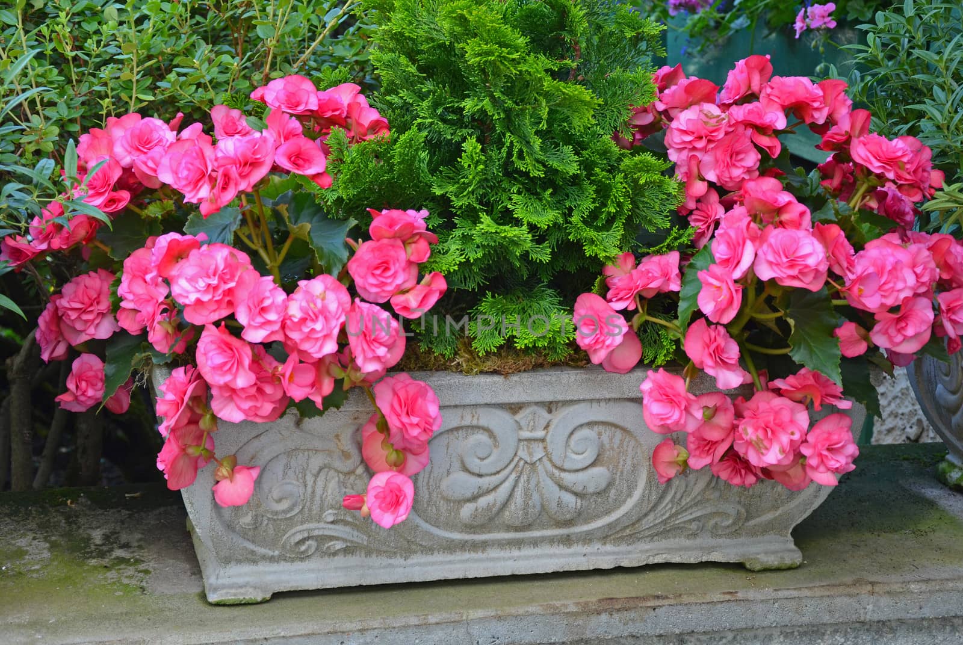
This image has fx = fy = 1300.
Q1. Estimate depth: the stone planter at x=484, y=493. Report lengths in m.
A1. The depth is 1.168 m.

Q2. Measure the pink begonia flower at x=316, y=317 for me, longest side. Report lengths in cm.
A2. Somewhere around 7.0 cm.

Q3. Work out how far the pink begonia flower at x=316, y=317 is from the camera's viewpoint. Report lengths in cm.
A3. Around 102.0 cm.

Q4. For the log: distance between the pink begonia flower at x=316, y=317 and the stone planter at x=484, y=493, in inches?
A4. 10.0 in

